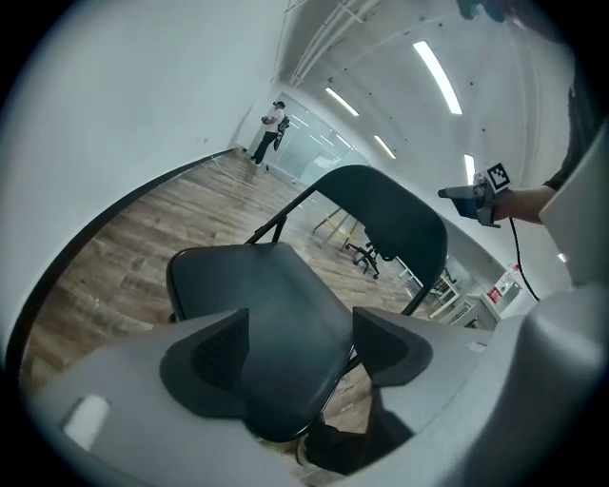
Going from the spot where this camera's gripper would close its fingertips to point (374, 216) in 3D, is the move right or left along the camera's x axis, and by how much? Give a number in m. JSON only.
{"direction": "right", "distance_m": 0.194}

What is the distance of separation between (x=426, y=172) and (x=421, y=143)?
38.27 inches

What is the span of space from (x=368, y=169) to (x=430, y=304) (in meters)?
4.120

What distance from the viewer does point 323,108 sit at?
3681 millimetres

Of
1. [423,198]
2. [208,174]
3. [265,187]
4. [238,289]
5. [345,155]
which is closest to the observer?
[238,289]

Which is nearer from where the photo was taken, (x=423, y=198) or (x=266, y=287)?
(x=266, y=287)

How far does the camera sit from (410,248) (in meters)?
0.320

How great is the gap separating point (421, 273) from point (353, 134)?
555.9cm

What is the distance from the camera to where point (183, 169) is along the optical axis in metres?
1.112

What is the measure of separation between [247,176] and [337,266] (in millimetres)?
1959

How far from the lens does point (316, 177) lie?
196.01 inches

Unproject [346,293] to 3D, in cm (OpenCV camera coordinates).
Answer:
(39.5, 48.5, 119.7)

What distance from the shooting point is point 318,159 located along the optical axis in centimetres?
463.5

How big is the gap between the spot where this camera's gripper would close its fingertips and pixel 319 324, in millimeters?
244

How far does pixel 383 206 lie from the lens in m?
0.368

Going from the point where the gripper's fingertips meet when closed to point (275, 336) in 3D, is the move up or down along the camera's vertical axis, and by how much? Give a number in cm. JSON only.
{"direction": "down", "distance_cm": 12.1}

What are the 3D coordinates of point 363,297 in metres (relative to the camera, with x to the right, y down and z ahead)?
(0.597, 0.575, 1.293)

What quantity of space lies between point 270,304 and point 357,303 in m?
1.123

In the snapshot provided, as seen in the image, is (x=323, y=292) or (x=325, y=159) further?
(x=325, y=159)

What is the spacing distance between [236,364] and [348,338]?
348 millimetres

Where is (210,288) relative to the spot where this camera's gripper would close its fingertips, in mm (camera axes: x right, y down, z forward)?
(-171, 35, 113)

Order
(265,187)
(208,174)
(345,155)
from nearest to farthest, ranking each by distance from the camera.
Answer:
(208,174) < (265,187) < (345,155)

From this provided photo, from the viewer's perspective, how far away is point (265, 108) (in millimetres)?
3404

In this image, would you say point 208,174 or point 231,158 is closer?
point 208,174

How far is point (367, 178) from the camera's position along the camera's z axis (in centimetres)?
39.4

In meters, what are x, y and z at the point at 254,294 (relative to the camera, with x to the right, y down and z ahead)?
(-0.097, 0.113, 0.273)

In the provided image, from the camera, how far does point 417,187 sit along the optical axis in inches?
153.92
